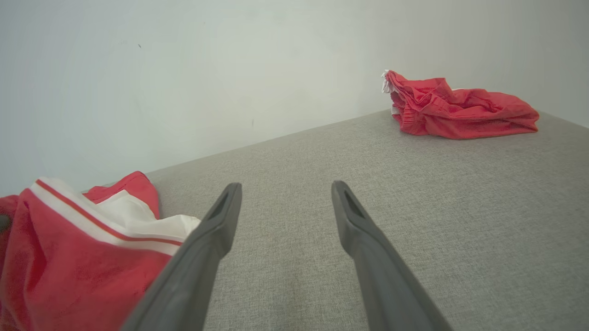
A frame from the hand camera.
Considering only the image's vertical axis, the way the grey cushion seen at [475, 202] lies from the garment seen at [459, 114] is down.
For it to be horizontally centred in the picture, the garment seen at [459, 114] would have to travel to the left.
